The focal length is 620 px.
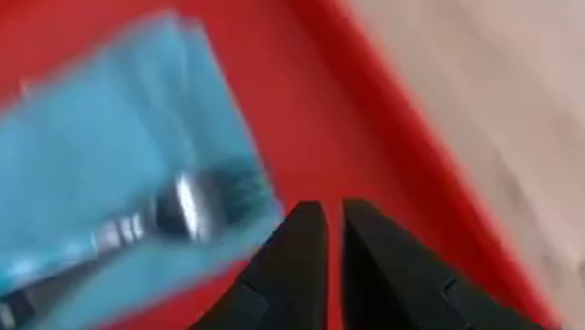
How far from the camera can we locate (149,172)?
0.984ft

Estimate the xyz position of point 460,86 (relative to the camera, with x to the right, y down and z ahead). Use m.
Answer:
(0.083, -0.039, 0.309)

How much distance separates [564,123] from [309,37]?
0.132 metres

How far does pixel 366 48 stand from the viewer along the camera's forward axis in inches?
11.57

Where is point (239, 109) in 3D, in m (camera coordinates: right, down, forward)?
(-0.027, -0.028, 0.307)

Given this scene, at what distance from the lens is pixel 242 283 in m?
0.075

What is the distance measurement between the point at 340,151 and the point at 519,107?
9.1cm

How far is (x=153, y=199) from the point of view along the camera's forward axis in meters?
0.298

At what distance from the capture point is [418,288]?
0.072 meters

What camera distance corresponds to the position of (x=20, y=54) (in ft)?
1.035

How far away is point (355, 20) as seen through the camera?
1.034ft

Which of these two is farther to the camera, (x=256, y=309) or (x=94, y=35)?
(x=94, y=35)

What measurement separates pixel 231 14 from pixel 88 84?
0.266 feet

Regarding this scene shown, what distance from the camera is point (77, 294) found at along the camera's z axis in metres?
0.293

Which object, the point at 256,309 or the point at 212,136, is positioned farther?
the point at 212,136

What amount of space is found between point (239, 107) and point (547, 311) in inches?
6.64

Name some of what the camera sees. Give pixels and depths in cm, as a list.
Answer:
- fork (96, 237): 29.6 cm
